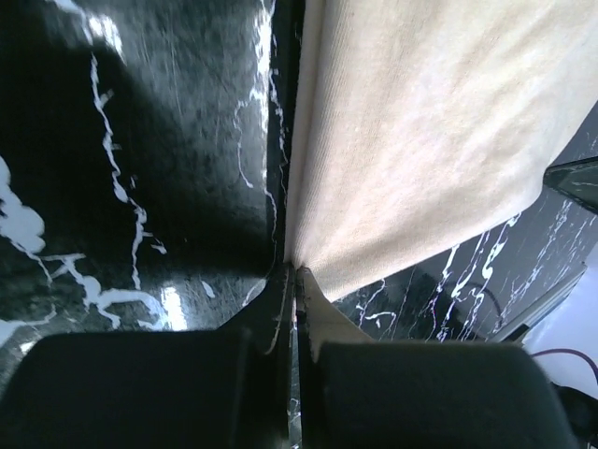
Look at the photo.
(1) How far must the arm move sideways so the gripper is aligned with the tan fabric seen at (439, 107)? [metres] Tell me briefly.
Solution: Probably 0.060 m right.
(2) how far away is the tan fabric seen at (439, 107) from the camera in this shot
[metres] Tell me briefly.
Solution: 0.152 m or so.
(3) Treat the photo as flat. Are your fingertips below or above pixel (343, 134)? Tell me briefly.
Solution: The fingertips appear below pixel (343, 134) in the photo.
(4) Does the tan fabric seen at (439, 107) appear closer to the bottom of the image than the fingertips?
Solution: No.
